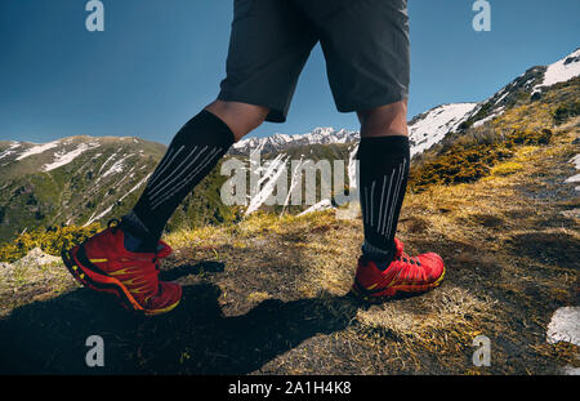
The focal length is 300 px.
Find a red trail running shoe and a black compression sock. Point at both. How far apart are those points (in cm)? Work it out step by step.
Red trail running shoe: pixel (123, 272), depth ≈ 64.8 cm
Black compression sock: pixel (175, 178), depth ≈ 64.7 cm
Difference in the image plane ≈ 23.4 cm
Depth difference = 64.8 - 64.7 = 0.1 cm
Distance = √(difference in the image plane² + depth difference²) = √(23.4² + 0.1²) = 23.4 cm
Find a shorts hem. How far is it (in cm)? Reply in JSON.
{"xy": [270, 117], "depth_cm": 76.6}
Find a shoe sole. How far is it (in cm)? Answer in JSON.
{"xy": [106, 284], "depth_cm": 65.1}
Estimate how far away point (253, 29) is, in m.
0.679
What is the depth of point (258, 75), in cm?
67.7
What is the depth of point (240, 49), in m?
0.679
